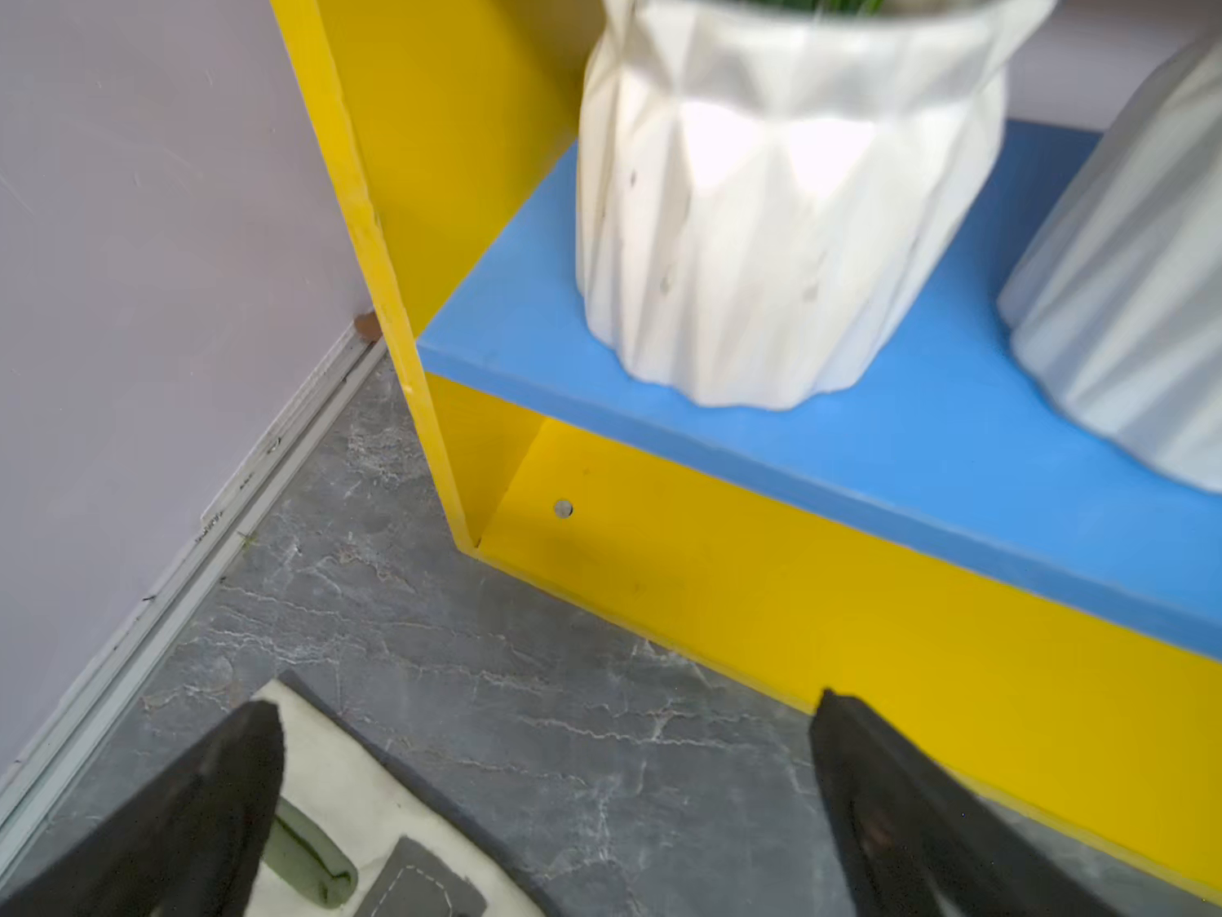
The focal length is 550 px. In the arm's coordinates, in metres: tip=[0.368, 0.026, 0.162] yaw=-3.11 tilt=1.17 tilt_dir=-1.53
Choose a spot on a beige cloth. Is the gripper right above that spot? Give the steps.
Beige cloth: at (373, 793)
Spot straight below the gripper: (543, 831)
Gap right in the picture ≈ -0.066 m
Gap up in the picture ≈ 0.011 m
Picture right, in the arm's axes = (cos(yaw), sin(yaw)) = (cos(-3.11), sin(-3.11)) = (-1.000, -0.032)
Picture up, in the arm's axes = (-sin(yaw), cos(yaw)) = (0.032, -1.000)
Move = gap right × picture right + gap up × picture up = -0.066 × (-1.000, -0.032) + 0.011 × (0.032, -1.000) = (0.066, -0.009) m
Goal = tip + move = (0.368, 0.026) + (0.066, -0.009) = (0.434, 0.017) m
Length of the move = √(0.066² + (-0.009)²) = 0.067 m
Lined up (within 0.02 m)? 0.067 ≥ 0.02, so no
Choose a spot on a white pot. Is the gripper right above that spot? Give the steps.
White pot: at (789, 192)
Spot straight below the gripper: (543, 831)
Gap right in the picture ≈ 0.049 m
Gap up in the picture ≈ 0.073 m
Picture right, in the arm's axes = (cos(yaw), sin(yaw)) = (cos(-3.11), sin(-3.11)) = (-1.000, -0.032)
Picture up, in the arm's axes = (-sin(yaw), cos(yaw)) = (0.032, -1.000)
Move = gap right × picture right + gap up × picture up = 0.049 × (-1.000, -0.032) + 0.073 × (0.032, -1.000) = (-0.047, -0.075) m
Goal = tip + move = (0.368, 0.026) + (-0.047, -0.075) = (0.321, -0.049) m
Length of the move = √((-0.047)² + (-0.075)²) = 0.089 m
Lined up (within 0.02 m)? 0.089 ≥ 0.02, so no
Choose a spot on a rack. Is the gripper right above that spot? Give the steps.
Rack: at (848, 600)
Spot straight below the gripper: (543, 831)
Gap right in the picture ≈ 0.139 m
Gap up in the picture ≈ 0.078 m
Picture right, in the arm's axes = (cos(yaw), sin(yaw)) = (cos(-3.11), sin(-3.11)) = (-1.000, -0.032)
Picture up, in the arm's axes = (-sin(yaw), cos(yaw)) = (0.032, -1.000)
Move = gap right × picture right + gap up × picture up = 0.139 × (-1.000, -0.032) + 0.078 × (0.032, -1.000) = (-0.137, -0.082) m
Goal = tip + move = (0.368, 0.026) + (-0.137, -0.082) = (0.231, -0.056) m
Length of the move = √((-0.137)² + (-0.082)²) = 0.160 m
Lined up (within 0.02 m)? 0.160 ≥ 0.02, so no
